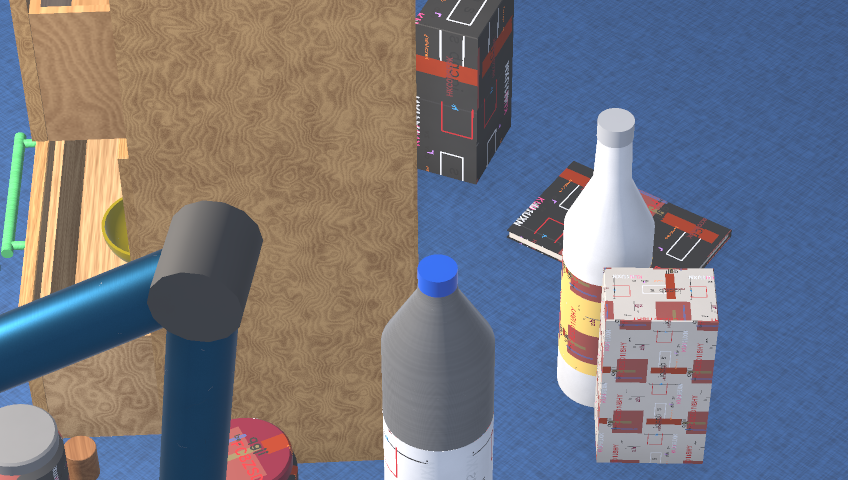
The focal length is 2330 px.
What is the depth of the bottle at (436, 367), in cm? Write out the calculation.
Real size ≈ 8.6 cm
Endpoints: (382, 367), (494, 367)
Size in pixels = 494 − 382 = 112 px
Distance = focal length × real size ÷ size in pixels = 2330 × 8.6 ÷ 112 = 178.9 cm
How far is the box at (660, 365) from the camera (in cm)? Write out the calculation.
Real size ≈ 9.5 cm
Endpoints: (597, 362), (712, 369)
Size in pixels = √((712 − 597)² + (369 − 362)²) = 115 px
Distance = focal length × real size ÷ size in pixels = 2330 × 9.5 ÷ 115 = 192.5 cm
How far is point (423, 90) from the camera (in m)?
2.212
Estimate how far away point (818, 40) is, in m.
2.427
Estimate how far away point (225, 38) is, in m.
1.686
